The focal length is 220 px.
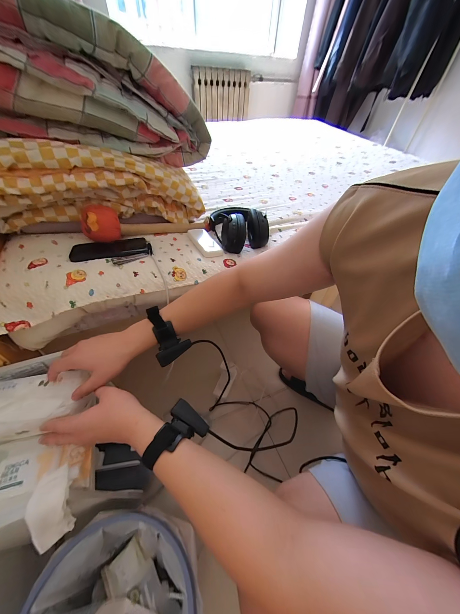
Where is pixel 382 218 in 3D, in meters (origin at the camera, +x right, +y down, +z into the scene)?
(0.154, -0.089, 0.218)

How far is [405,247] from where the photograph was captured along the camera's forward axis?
0.662 ft

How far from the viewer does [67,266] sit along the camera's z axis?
45.8 cm

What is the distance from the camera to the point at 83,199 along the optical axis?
1.741ft

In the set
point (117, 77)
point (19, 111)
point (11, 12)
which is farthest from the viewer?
point (117, 77)

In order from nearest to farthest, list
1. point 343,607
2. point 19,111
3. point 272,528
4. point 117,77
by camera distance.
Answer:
1. point 343,607
2. point 272,528
3. point 19,111
4. point 117,77

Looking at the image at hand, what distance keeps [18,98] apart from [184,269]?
41.9 centimetres

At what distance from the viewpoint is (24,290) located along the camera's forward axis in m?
0.415

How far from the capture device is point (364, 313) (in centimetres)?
25.7

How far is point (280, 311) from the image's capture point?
539 mm

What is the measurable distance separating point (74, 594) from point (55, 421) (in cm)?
35.1

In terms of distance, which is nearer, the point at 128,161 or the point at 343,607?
the point at 343,607

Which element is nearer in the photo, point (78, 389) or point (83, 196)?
point (78, 389)

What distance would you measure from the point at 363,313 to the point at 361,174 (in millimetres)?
1364

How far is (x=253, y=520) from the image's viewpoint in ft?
0.796

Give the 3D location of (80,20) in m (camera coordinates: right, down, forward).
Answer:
(-0.254, -0.486, 0.367)

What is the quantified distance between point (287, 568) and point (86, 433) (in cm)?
30.9

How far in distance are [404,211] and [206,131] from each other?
60.7 centimetres

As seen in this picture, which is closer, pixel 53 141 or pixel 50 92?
pixel 50 92

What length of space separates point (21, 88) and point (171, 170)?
0.295 meters

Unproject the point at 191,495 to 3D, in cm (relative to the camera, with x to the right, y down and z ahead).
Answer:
(-4.7, 22.9, 26.2)

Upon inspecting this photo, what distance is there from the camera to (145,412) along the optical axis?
13.59 inches

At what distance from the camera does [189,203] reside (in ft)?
2.057
